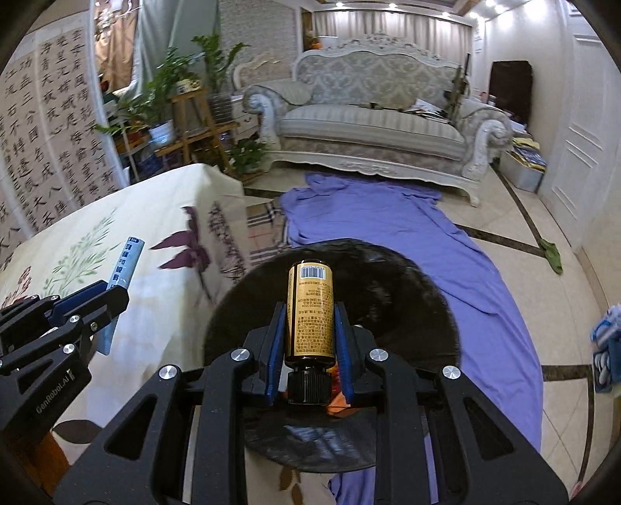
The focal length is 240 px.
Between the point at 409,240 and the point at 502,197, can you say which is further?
the point at 502,197

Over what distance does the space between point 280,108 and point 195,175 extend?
140.3 centimetres

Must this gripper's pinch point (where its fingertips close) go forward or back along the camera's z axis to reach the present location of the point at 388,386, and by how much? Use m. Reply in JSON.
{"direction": "back", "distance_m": 0.067}

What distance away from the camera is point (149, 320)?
0.16m

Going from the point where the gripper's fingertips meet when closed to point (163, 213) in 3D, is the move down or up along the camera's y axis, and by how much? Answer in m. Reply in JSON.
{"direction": "up", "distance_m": 0.088}

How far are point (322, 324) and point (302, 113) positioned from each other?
1.66 meters

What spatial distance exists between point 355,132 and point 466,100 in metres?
0.93

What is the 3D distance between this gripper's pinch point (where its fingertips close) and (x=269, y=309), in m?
0.20

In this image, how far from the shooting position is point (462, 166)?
125.9 centimetres

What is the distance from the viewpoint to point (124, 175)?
972 millimetres

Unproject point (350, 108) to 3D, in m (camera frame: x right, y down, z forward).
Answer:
(0.267, -0.968, 1.403)

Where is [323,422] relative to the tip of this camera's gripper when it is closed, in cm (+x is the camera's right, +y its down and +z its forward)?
(1.1, 12.7, 5.8)

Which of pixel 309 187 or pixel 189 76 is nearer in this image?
pixel 189 76

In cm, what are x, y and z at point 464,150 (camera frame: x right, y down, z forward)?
(95.6, -62.7, 116.7)

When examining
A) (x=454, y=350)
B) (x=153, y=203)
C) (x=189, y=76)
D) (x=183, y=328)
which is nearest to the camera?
(x=183, y=328)

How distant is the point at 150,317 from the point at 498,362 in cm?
101.7

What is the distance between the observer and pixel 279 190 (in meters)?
1.56

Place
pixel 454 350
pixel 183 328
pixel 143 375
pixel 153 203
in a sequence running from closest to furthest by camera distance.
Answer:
pixel 143 375, pixel 183 328, pixel 454 350, pixel 153 203

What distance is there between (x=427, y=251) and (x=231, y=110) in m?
1.40

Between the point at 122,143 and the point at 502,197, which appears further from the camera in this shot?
the point at 502,197

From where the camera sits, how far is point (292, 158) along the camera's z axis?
1647mm

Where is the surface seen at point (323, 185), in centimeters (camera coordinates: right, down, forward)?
(8.1, -43.5, 154.9)

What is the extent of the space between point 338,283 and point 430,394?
0.28 m

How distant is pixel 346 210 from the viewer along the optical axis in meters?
1.33

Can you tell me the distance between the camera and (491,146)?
43.95 inches

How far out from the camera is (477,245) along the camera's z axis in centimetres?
106.5

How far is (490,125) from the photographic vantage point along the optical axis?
1009 millimetres
